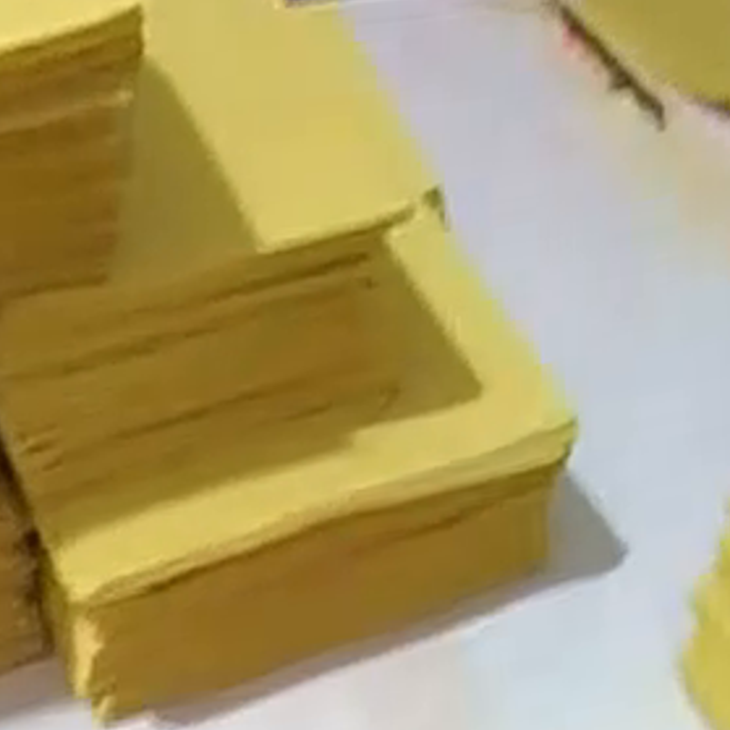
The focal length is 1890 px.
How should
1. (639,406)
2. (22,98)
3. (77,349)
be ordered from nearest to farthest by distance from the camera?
1. (22,98)
2. (77,349)
3. (639,406)

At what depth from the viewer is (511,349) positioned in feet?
1.989

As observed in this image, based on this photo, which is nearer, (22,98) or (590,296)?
(22,98)

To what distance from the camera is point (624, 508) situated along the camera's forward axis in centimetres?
67.0

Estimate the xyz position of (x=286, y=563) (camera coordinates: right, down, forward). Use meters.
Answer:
(-0.024, 0.061, 0.579)

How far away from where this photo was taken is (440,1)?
927mm

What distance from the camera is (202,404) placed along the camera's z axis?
0.563m

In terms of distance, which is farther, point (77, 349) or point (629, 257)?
point (629, 257)

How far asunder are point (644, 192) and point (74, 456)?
325mm

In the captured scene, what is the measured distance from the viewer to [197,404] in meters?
0.562

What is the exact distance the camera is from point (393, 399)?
0.600m

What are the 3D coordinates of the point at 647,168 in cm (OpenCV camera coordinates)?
(12.3, -8.5, 81.3)

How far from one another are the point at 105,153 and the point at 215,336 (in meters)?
0.080

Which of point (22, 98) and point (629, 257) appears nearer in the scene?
point (22, 98)

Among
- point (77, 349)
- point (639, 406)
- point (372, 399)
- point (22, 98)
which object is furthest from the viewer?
point (639, 406)

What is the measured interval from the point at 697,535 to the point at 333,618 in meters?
0.146

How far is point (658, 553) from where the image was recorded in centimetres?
66.2

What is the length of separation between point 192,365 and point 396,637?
123mm

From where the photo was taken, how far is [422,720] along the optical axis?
58.8 centimetres

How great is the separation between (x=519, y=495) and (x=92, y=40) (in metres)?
0.225

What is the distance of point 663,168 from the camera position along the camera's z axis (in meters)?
0.815

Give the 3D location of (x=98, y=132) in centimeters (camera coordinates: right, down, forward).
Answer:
(-6.7, -5.9, 48.6)

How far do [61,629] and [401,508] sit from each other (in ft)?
0.355
